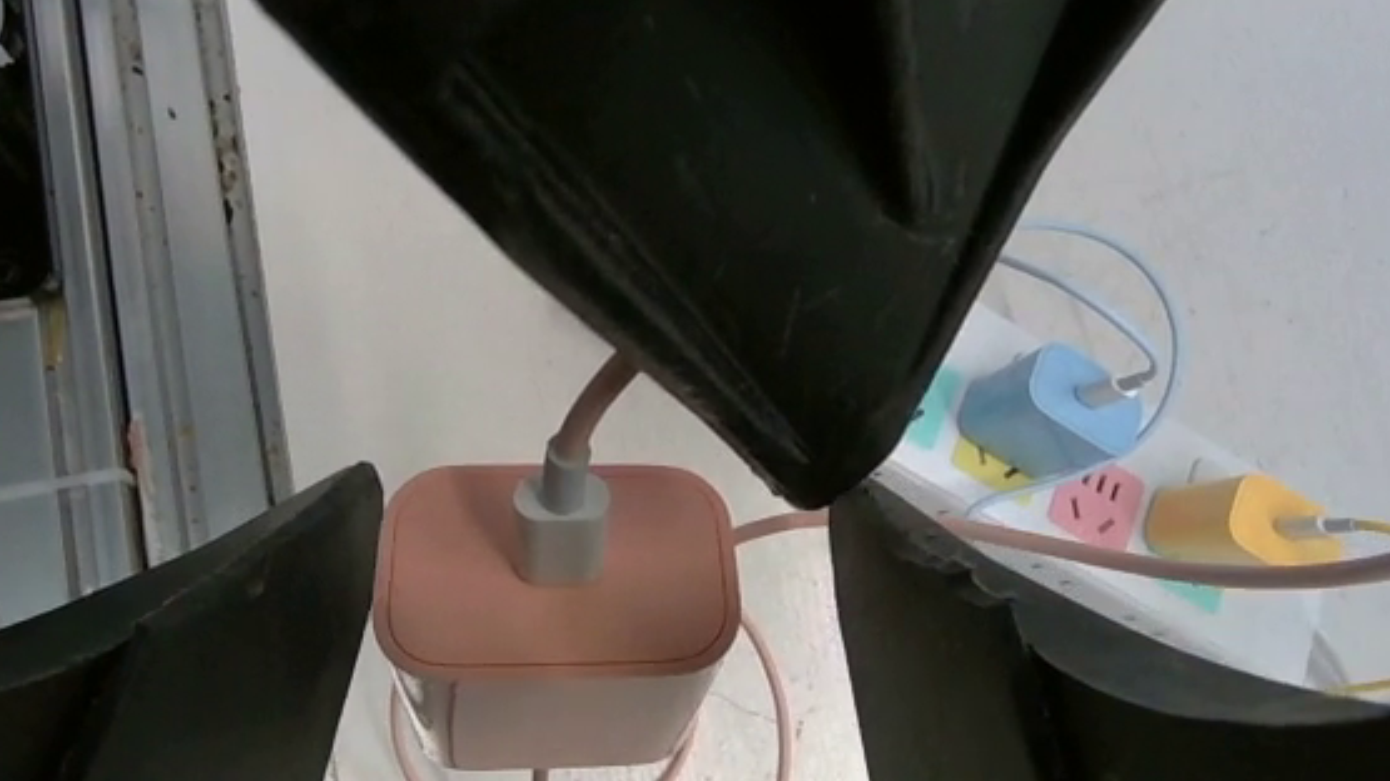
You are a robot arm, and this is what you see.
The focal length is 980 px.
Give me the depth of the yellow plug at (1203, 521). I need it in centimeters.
33.8 cm.
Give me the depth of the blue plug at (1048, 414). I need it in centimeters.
31.9 cm.
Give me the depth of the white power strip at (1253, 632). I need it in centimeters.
36.4 cm.
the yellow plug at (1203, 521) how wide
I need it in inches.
1.1 in.
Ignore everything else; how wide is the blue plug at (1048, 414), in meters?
0.048 m.
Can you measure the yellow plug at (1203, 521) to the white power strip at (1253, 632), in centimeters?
6.2 cm.
